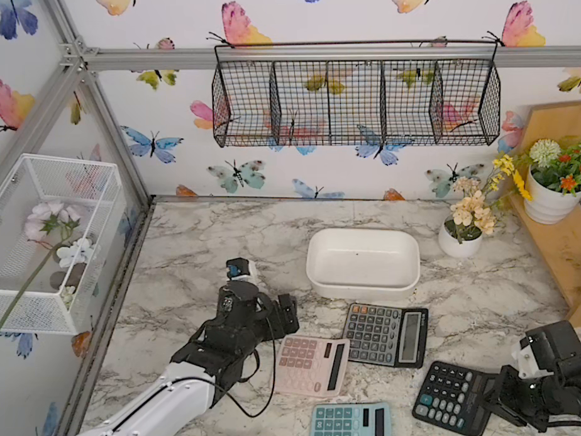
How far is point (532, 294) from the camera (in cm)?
105.3
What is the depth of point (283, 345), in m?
0.958
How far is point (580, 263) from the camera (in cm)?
100.9
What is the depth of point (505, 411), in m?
0.733
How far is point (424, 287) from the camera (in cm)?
106.2
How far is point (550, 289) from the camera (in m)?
1.059
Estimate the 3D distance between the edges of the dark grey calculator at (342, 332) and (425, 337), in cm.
17.0
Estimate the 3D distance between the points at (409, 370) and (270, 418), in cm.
28.2
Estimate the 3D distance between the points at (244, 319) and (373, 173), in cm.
61.2
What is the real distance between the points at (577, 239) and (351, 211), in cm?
53.2
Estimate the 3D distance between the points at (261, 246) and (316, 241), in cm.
15.3
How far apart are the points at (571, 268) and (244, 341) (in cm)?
70.3
